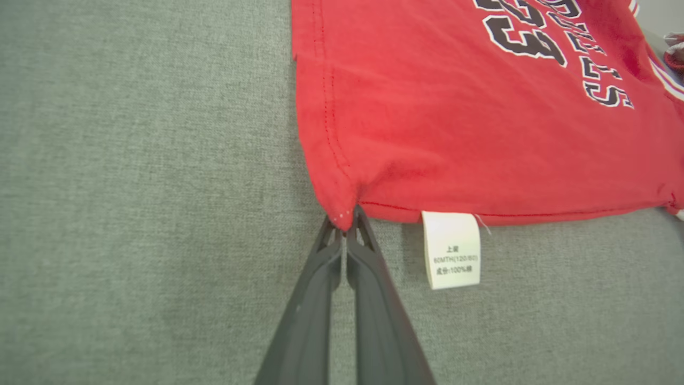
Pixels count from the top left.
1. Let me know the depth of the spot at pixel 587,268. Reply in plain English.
It's about 0.14 m away.
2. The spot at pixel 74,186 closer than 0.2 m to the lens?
Yes.
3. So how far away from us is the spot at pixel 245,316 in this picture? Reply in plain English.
The camera is 0.10 m from the spot at pixel 245,316.
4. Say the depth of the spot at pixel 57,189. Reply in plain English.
0.09 m.
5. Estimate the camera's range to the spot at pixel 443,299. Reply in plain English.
The depth is 0.12 m.
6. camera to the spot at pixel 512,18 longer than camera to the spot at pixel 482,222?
Yes.
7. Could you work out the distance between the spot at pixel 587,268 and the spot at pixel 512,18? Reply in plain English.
Roughly 0.18 m in a straight line.
